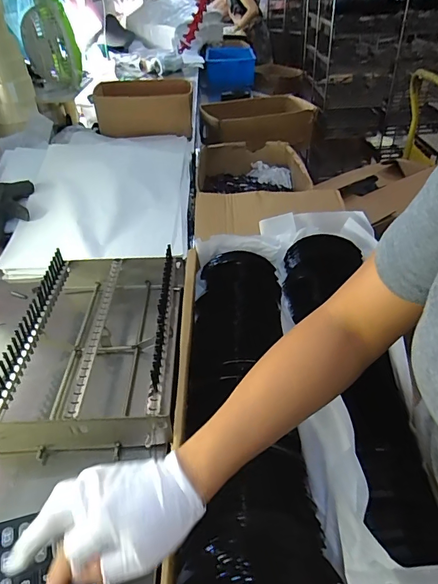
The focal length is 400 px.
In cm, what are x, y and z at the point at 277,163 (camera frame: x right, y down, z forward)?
(18.0, -39.8, 125.2)

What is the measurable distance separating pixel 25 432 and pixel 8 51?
2.924 ft

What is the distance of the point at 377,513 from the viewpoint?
0.40 metres

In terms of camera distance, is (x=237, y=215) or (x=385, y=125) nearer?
(x=237, y=215)

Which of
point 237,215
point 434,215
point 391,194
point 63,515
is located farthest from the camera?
point 391,194

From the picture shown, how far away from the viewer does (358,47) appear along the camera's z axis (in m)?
2.28

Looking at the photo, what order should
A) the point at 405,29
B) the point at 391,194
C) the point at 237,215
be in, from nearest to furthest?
the point at 237,215
the point at 391,194
the point at 405,29

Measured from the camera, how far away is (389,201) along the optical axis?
1.38 metres

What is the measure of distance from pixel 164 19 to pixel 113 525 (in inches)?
110.91

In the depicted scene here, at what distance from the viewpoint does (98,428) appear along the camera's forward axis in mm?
428

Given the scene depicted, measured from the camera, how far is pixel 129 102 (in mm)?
1172

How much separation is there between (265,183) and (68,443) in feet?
3.15

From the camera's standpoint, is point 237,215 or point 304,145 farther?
point 304,145

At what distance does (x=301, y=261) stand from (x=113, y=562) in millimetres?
520

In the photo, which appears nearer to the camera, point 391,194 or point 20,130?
point 20,130

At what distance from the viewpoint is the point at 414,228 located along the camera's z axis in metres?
0.28

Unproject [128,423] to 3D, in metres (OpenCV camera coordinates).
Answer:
(-0.097, 0.142, 0.427)

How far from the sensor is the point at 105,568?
0.983 feet

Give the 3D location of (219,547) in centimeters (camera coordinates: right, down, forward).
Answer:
(0.0, 22.7, 35.1)

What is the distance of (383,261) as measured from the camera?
0.31 meters

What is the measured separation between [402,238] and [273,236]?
46.3 centimetres

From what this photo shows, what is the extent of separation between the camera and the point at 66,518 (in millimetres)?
315

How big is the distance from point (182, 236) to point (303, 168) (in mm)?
543
